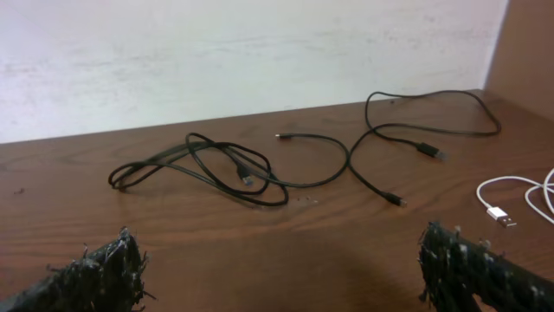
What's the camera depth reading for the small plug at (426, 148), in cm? 43.4
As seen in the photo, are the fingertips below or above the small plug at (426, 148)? below
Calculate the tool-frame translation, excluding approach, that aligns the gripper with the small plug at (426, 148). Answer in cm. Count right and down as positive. (+23.3, +10.0)
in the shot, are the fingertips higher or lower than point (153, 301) higher
